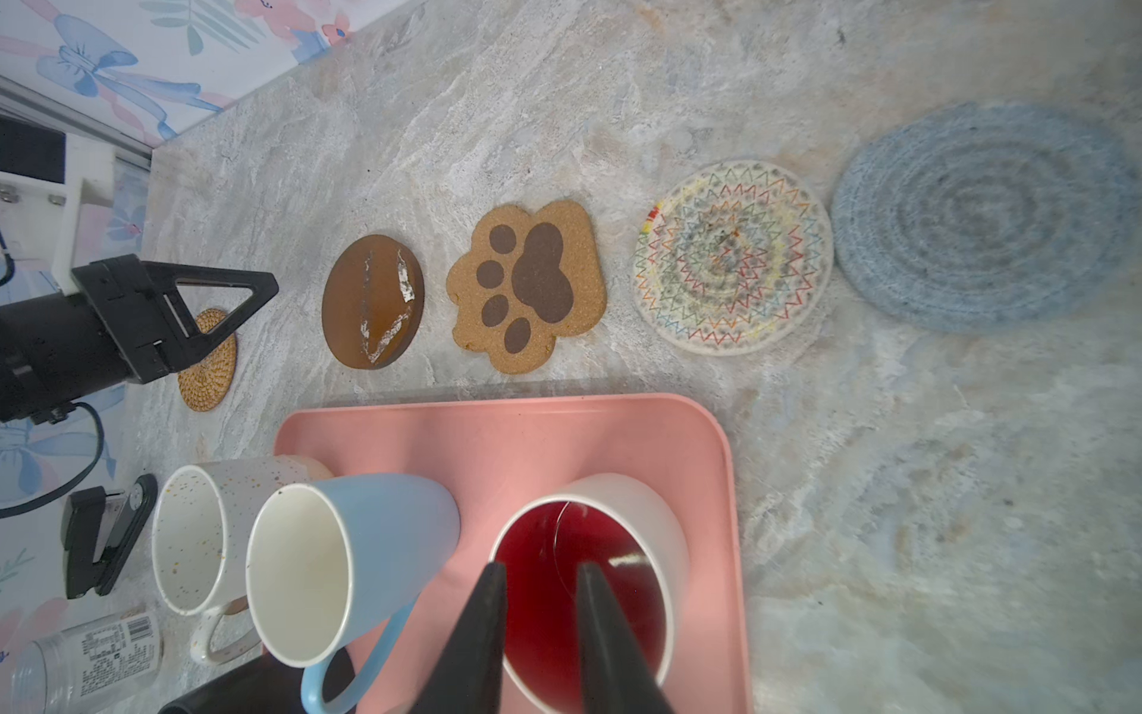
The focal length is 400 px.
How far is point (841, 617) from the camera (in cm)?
19.7
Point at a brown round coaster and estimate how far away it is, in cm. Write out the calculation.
Pixel: (375, 286)
Endpoints: (362, 368), (384, 235)
Apparent span = sqrt((384 - 362)**2 + (368 - 235)**2) = 135 px
Real span ~ 11.0 cm
Distance from the camera = focal length * real span / apparent span = 400 * 11.0 / 135 = 32.6 cm
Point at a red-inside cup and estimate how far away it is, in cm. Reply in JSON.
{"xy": [565, 534], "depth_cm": 24.6}
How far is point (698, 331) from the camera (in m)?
0.236
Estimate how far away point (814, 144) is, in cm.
22.6
